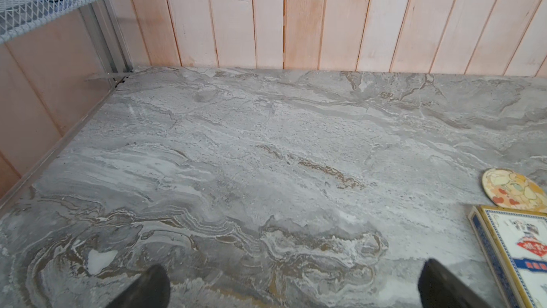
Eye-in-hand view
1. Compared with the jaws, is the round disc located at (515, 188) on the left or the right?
right
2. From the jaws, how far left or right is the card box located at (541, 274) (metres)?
right by 0.180
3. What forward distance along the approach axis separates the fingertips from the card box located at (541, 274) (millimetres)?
57
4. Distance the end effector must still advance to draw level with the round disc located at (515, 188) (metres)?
0.140
